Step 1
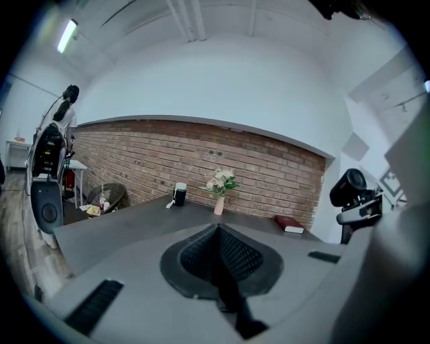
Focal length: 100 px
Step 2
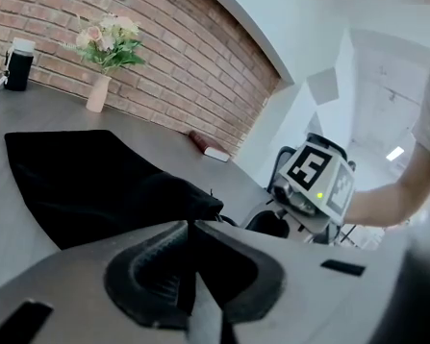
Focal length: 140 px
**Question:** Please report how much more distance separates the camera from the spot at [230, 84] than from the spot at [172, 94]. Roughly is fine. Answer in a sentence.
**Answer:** It's 15cm deeper.

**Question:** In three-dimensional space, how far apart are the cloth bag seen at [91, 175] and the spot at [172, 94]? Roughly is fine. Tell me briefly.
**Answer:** Approximately 57cm.

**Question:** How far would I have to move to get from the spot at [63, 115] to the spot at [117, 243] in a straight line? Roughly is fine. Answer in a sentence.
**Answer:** The distance is about 42cm.

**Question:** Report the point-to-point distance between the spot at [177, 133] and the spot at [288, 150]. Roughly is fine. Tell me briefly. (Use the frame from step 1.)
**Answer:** About 102cm apart.

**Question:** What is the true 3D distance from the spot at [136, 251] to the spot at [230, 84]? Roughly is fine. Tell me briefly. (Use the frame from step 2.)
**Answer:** About 88cm.

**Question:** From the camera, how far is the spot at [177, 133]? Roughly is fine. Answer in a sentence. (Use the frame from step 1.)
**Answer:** I'd estimate 87cm.

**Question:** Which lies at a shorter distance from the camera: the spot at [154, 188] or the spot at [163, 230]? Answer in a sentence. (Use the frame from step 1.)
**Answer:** The closer one is the spot at [163, 230].

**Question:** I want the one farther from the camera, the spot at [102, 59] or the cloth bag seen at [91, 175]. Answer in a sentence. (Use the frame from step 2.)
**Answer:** The more distant is the spot at [102, 59].

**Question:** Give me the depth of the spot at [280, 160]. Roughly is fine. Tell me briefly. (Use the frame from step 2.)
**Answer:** Approximately 101cm.

